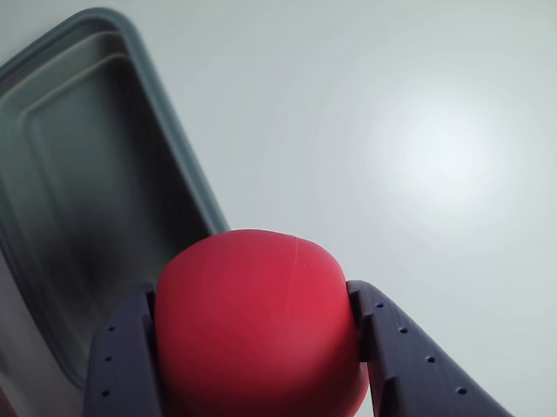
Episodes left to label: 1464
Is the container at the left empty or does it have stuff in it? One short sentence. The part of it in view looks empty.
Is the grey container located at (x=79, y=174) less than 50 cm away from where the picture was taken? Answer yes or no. Yes.
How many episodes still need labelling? 1464 episodes
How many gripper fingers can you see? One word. Two
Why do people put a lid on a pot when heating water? It keeps the heat in so the water boils faster.
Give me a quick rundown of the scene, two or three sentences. A rounded red object sits between dark gripper fingers at the bottom of the view. Behind it, a dark grey tray lies at an angle on the left. The rest is mostly a plain white surface with a bright glare patch on the right.
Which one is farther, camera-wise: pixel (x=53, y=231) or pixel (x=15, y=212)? pixel (x=53, y=231)
